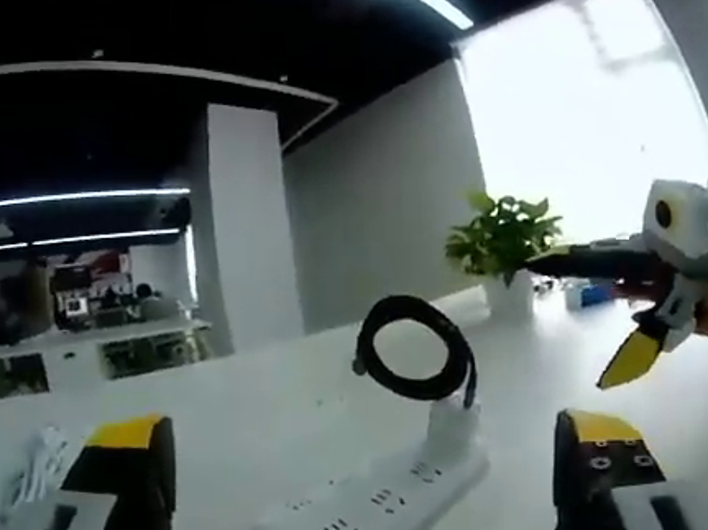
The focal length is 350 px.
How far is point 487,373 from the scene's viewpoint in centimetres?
52.0

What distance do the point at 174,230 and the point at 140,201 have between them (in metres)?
0.77

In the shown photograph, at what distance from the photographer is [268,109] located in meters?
3.04

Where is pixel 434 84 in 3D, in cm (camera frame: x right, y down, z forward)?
(66.1, -148.2, 253.4)

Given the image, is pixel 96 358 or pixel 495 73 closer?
pixel 96 358

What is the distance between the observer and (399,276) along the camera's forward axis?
3.05 m

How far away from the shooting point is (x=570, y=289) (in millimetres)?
873

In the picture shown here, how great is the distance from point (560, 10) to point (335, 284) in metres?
3.31

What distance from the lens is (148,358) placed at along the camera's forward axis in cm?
329.9

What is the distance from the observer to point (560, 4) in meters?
1.62

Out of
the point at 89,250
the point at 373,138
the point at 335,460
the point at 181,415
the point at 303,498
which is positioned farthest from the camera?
the point at 89,250

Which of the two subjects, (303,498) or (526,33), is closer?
(303,498)

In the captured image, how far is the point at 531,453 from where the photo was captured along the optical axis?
10.51 inches

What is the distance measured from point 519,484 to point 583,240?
7.053ft

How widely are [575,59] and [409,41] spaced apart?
55.06 inches

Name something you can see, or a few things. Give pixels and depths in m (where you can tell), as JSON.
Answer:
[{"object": "white power strip", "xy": [365, 511], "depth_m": 0.204}, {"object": "potted plant", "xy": [505, 233], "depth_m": 0.872}, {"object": "white charger", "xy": [449, 429], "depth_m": 0.265}, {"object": "black coiled cable", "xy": [416, 347]}]

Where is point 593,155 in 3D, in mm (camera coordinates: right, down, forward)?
(1525, -693, 1749)

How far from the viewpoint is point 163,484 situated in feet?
0.23
